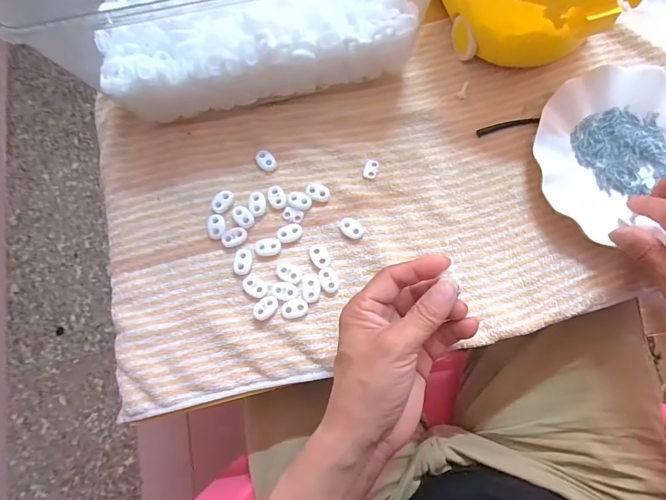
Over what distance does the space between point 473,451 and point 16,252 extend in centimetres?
106.3

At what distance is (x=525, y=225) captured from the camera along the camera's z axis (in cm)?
34.2

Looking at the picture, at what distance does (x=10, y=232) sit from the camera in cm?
98.9

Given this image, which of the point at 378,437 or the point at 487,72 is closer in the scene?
the point at 378,437

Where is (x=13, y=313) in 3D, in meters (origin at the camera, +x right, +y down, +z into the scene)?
(-0.687, 0.138, 0.922)

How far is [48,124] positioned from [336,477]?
119.0 cm

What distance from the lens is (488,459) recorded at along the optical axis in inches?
14.06

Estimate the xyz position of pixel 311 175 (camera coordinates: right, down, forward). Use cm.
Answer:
(-1.9, -7.0, 36.9)

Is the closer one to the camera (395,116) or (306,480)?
(306,480)

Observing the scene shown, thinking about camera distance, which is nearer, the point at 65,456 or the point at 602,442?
the point at 602,442

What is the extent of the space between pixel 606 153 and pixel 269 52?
31.7 centimetres

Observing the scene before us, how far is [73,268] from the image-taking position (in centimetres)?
93.7

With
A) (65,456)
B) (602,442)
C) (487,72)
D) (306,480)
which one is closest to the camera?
(306,480)

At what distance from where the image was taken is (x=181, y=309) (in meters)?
0.35

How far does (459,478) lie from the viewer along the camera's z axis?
0.37m

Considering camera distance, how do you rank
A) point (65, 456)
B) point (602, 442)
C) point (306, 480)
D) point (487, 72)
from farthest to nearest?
point (65, 456), point (487, 72), point (602, 442), point (306, 480)

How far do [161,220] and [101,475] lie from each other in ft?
2.24

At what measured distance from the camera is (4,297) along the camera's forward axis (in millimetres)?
925

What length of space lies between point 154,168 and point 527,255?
0.36 meters

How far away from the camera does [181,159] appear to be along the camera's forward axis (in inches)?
15.57

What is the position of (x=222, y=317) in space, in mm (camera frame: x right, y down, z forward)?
(-93, 58, 345)

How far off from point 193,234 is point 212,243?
0.02m

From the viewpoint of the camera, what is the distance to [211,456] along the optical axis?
31.30 inches
